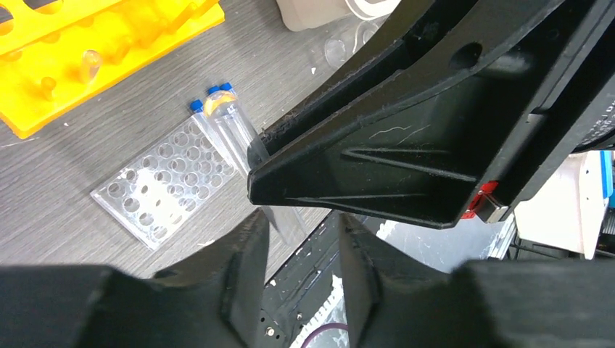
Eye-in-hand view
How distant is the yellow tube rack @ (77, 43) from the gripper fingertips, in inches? Approximately 10.7 inches
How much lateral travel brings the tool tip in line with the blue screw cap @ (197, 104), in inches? Left by 4.7 inches
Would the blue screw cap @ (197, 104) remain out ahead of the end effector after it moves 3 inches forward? Yep
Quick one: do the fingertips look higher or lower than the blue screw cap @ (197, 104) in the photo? Lower
